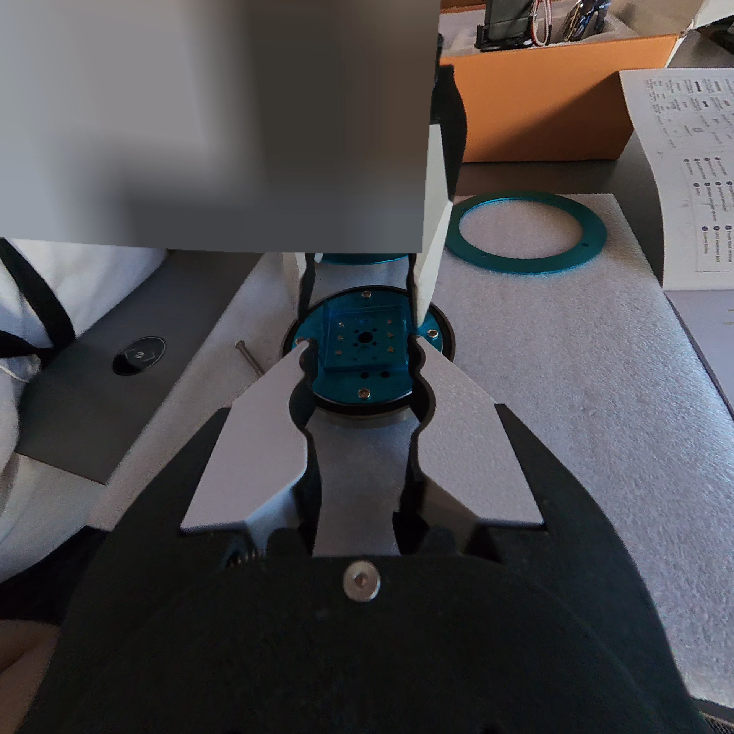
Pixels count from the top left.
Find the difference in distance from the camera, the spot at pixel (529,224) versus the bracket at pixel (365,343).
around 0.087 meters
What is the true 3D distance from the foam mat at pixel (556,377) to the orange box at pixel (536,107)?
around 0.280 meters
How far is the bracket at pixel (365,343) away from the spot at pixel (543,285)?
around 0.132 meters
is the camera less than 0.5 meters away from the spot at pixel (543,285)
yes
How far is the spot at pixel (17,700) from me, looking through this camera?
around 0.158 meters
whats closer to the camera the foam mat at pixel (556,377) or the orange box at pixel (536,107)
the foam mat
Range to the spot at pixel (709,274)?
around 0.186 meters
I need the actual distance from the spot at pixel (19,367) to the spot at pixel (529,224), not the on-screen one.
around 0.376 meters
